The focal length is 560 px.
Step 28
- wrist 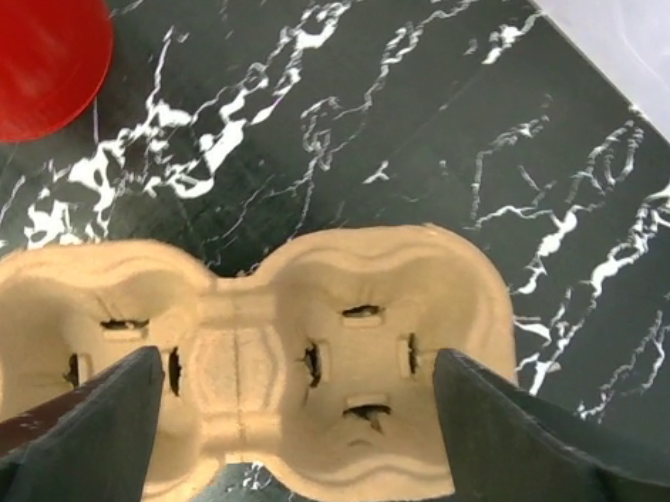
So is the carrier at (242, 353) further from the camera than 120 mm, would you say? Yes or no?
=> yes
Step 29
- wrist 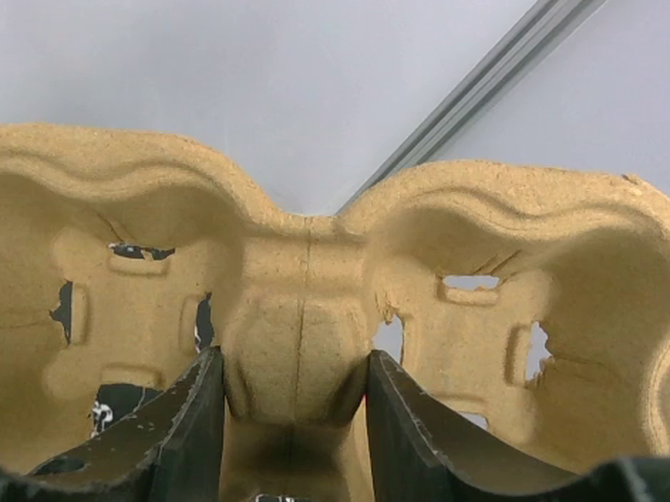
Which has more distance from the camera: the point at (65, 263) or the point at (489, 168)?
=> the point at (65, 263)
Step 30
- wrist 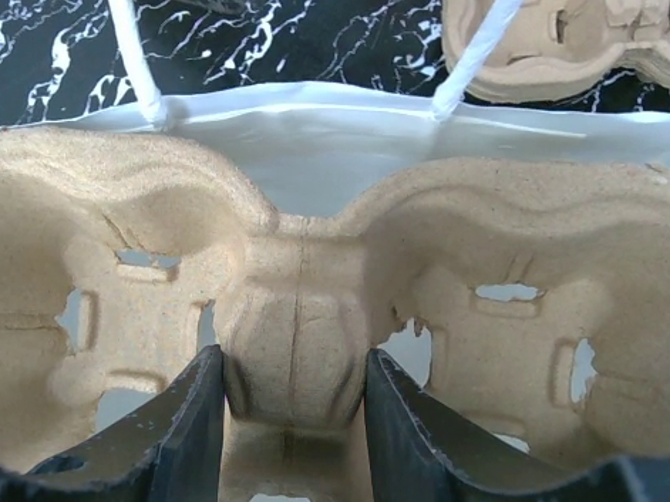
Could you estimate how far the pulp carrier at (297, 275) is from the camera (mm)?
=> 139 mm
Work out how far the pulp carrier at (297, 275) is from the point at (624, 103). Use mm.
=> 347 mm
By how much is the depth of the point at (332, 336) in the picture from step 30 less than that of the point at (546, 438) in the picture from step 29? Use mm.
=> 32 mm
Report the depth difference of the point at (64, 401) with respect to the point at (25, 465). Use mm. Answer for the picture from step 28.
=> 29 mm
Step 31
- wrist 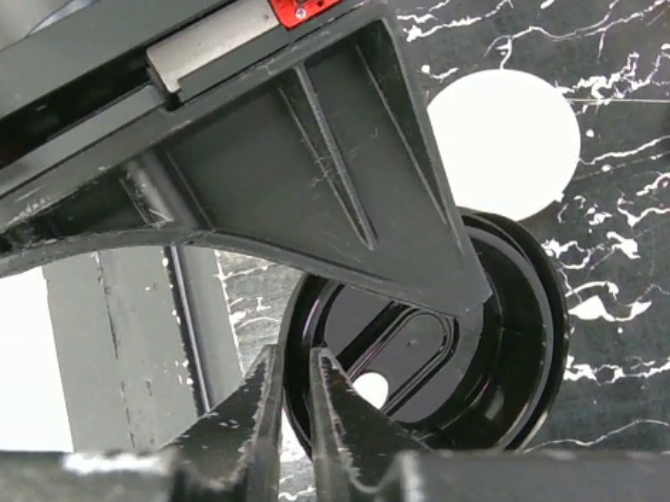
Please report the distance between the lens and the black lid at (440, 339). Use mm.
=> 176 mm
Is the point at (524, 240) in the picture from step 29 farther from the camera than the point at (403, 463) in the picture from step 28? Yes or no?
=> no
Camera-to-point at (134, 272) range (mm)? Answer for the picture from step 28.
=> 218 mm
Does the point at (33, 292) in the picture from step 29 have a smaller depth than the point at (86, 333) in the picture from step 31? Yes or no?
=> yes
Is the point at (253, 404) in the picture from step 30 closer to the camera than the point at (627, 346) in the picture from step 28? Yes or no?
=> yes
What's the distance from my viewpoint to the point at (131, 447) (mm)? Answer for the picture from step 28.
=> 111 mm
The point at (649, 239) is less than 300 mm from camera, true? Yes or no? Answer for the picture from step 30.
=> yes
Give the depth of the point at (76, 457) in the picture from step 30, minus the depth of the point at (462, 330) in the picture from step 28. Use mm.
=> -154 mm
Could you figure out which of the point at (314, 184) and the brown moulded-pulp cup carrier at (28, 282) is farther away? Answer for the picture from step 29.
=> the point at (314, 184)
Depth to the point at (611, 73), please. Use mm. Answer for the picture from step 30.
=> 400 mm
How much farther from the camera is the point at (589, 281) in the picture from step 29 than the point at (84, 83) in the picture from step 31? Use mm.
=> 49 mm
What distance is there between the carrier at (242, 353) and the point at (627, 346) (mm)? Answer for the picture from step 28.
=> 217 mm
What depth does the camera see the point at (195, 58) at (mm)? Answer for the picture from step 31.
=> 114 mm
